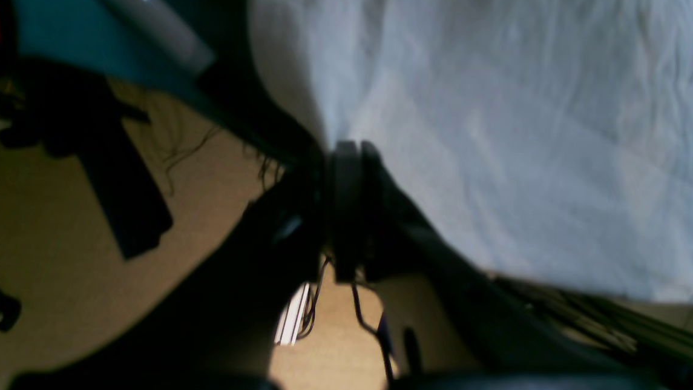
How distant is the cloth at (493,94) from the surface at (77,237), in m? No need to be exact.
Best guess: 0.93 metres.

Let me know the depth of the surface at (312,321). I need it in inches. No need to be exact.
Approximately 39 inches.

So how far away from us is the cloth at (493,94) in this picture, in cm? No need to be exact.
18 centimetres.

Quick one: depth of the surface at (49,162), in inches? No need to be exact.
Close to 29 inches.

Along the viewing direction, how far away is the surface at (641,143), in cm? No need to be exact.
Depth: 22 centimetres.

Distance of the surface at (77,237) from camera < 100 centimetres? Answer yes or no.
yes

